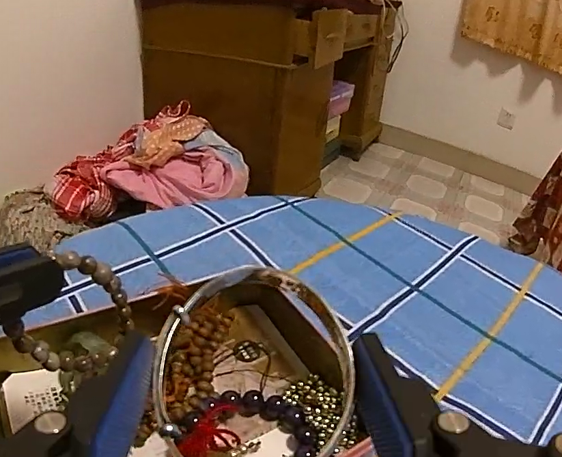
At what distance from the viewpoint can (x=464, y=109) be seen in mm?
1961

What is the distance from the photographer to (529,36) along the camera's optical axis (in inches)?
61.29

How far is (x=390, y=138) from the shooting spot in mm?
2222

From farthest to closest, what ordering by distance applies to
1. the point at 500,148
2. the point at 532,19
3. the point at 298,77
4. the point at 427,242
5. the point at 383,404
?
1. the point at 500,148
2. the point at 532,19
3. the point at 298,77
4. the point at 427,242
5. the point at 383,404

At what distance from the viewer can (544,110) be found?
5.680ft

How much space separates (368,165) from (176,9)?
1.187 metres

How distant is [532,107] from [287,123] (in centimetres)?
138.4

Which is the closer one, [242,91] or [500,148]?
[242,91]

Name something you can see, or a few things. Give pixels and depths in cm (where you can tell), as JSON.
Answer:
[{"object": "silver bangle", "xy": [346, 369]}, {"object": "blue plaid cloth", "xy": [466, 315], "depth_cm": 31.9}, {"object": "grey-brown bead bracelet", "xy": [117, 298]}]

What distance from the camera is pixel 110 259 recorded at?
1.081ft

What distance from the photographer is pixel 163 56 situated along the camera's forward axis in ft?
4.160

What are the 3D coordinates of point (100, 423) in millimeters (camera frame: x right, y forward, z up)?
(-36, 73, -40)

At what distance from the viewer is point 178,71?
49.97 inches

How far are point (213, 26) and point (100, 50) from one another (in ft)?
1.208

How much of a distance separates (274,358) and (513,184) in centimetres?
213.5

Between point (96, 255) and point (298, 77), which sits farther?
point (298, 77)

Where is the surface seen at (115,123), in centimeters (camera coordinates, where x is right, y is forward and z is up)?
(-55.9, 132.1, 36.2)

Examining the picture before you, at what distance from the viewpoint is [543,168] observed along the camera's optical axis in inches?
73.37
